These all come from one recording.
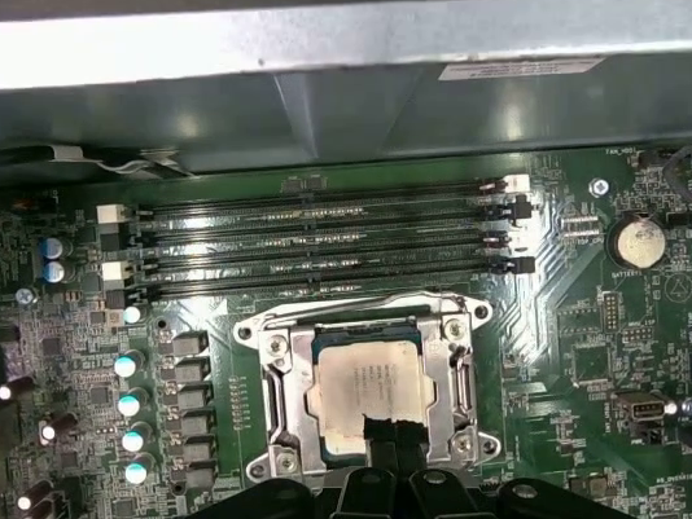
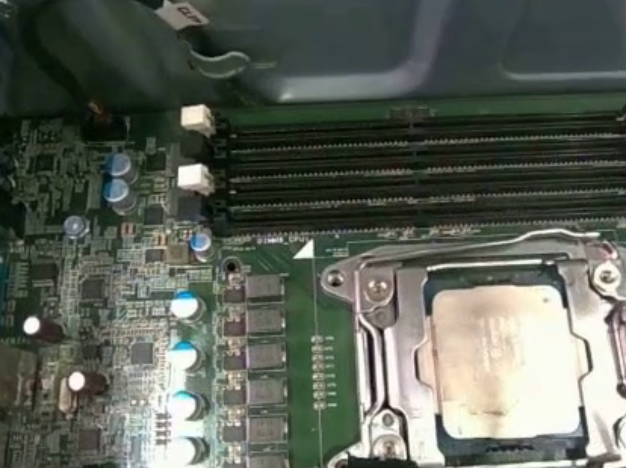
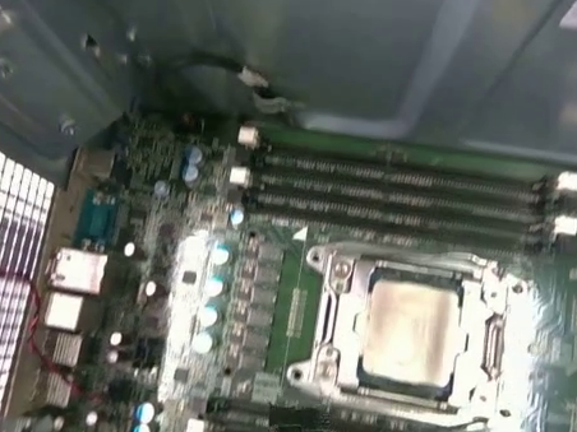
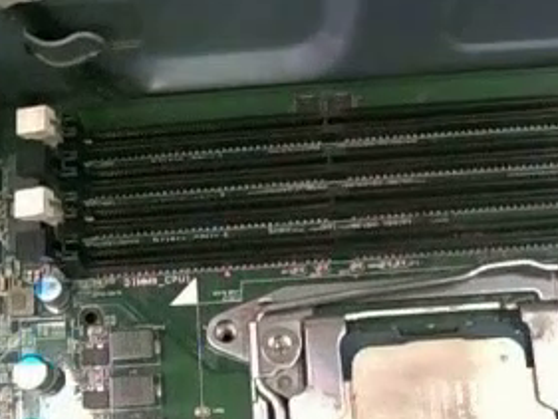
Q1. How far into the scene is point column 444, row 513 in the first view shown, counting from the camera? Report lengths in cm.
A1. 9.6 cm

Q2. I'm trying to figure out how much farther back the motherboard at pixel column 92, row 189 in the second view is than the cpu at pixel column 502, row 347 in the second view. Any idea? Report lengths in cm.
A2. 3.2 cm

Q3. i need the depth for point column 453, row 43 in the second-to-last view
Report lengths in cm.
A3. 17.6 cm

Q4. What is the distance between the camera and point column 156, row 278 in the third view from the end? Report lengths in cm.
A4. 19.1 cm

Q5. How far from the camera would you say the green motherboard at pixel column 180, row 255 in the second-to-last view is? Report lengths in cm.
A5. 24.9 cm

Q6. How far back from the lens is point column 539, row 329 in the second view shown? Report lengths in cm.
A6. 17.1 cm

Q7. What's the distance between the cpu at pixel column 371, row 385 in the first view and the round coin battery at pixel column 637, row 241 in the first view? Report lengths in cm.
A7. 12.1 cm

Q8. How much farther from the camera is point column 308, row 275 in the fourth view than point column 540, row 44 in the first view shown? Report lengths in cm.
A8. 13.6 cm

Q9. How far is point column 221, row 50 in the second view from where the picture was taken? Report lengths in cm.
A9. 18.9 cm

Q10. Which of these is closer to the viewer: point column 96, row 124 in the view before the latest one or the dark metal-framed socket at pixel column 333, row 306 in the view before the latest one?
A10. point column 96, row 124 in the view before the latest one

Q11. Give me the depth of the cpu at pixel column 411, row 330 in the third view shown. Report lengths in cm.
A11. 23.0 cm

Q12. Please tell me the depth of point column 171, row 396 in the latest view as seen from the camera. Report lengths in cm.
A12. 18.0 cm

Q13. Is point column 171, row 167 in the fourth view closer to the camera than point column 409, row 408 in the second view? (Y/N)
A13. N

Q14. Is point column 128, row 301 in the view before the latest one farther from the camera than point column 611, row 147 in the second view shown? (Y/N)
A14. Y

